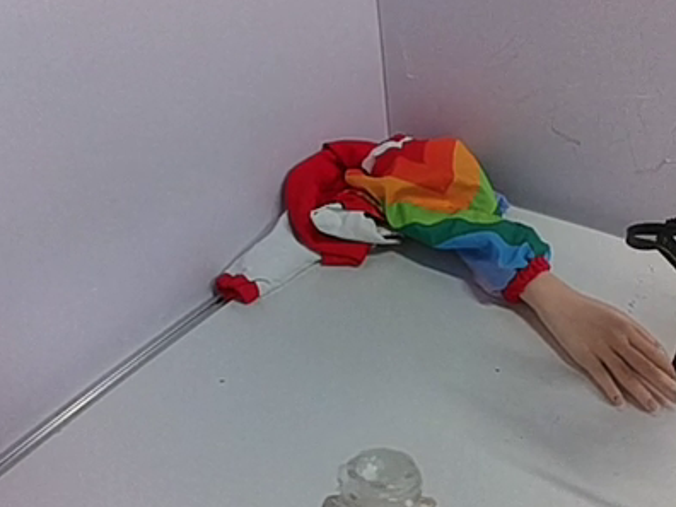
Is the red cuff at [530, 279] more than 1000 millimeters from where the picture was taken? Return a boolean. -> false
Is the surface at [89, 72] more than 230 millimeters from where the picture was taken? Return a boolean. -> true
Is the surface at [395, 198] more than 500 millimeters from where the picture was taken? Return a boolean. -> true
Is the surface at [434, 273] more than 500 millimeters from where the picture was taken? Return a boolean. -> true
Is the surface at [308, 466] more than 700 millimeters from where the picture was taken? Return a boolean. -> false
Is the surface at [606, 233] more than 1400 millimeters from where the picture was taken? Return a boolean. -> false
